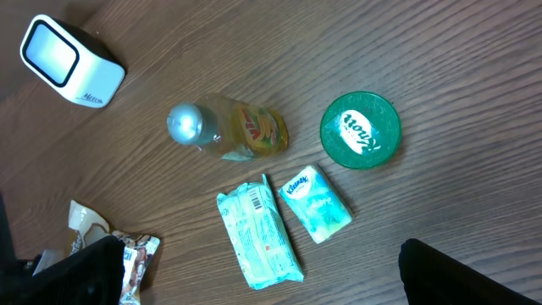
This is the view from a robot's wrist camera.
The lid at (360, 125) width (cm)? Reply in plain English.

The true width of the lid at (360, 125) is 6.3 centimeters.

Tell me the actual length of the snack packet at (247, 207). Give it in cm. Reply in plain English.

End to end, the snack packet at (247, 207) spans about 12.2 centimeters.

